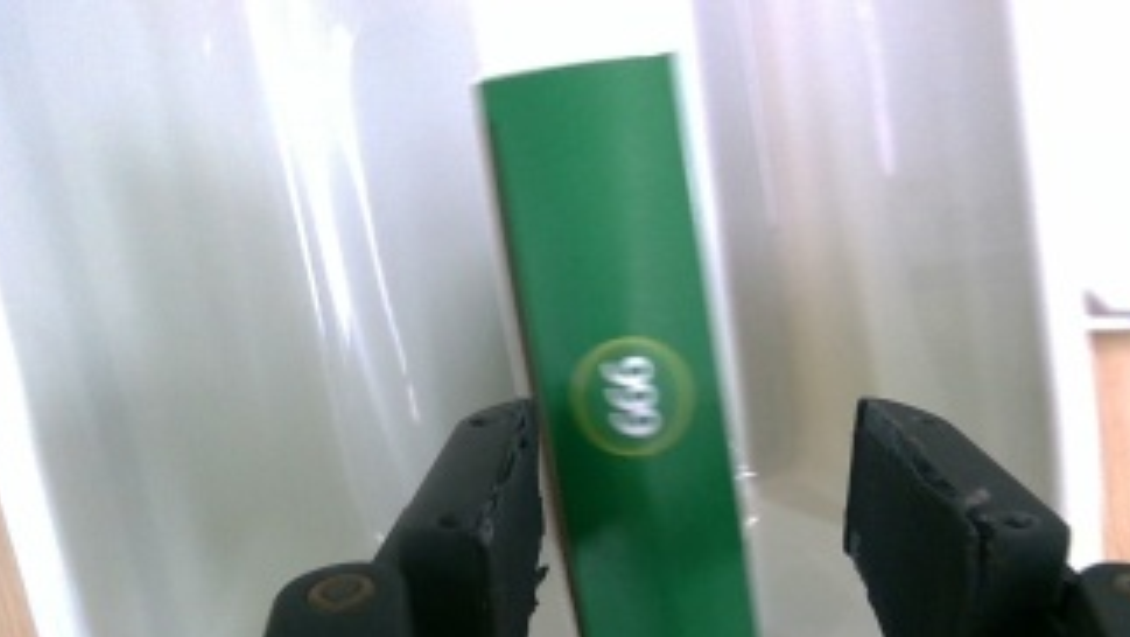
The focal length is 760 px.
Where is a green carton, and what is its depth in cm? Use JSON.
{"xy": [582, 120], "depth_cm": 11.0}
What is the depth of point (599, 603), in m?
0.12
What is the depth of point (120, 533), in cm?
13.8
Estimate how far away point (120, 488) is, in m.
0.14
